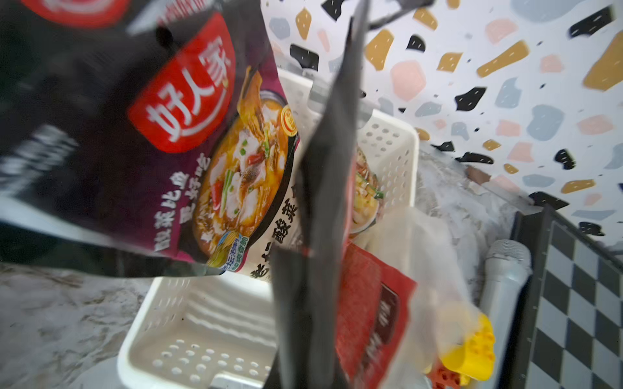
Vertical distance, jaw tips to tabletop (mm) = 177
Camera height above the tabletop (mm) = 282
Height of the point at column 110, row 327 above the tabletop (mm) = 0
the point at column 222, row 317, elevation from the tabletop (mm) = 0
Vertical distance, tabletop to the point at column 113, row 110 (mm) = 199
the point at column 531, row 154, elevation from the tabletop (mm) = 58
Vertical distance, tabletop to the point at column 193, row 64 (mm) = 190
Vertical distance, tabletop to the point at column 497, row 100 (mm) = 96
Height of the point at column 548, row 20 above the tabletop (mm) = 182
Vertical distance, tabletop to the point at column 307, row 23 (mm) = 58
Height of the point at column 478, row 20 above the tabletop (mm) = 155
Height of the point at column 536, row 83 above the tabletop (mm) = 133
